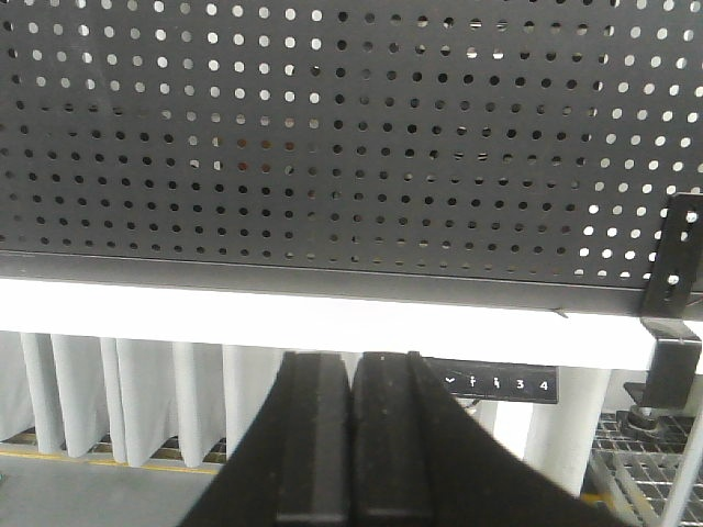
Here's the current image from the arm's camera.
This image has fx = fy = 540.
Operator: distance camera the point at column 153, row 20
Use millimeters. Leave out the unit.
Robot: 330
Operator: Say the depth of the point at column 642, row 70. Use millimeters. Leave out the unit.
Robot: 330
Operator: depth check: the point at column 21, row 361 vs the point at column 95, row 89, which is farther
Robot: point at column 21, row 361
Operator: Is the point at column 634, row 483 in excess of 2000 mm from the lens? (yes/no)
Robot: no
